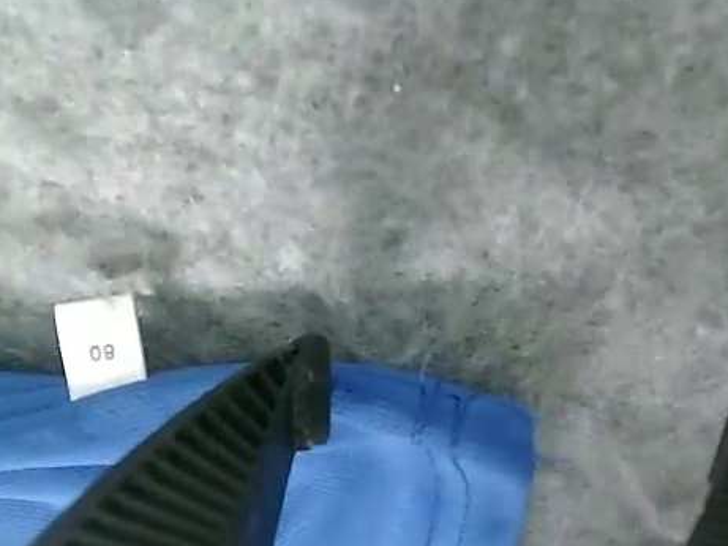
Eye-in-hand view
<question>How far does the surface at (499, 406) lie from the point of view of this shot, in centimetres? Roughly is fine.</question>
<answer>14 cm.</answer>
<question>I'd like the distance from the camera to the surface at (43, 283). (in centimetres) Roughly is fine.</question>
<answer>13 cm.</answer>
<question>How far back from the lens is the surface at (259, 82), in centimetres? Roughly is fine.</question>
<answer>11 cm.</answer>
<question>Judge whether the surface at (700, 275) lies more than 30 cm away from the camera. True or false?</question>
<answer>False.</answer>
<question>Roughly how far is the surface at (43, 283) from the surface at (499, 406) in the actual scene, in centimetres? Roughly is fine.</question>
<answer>9 cm.</answer>
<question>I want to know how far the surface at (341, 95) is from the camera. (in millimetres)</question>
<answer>111 mm.</answer>
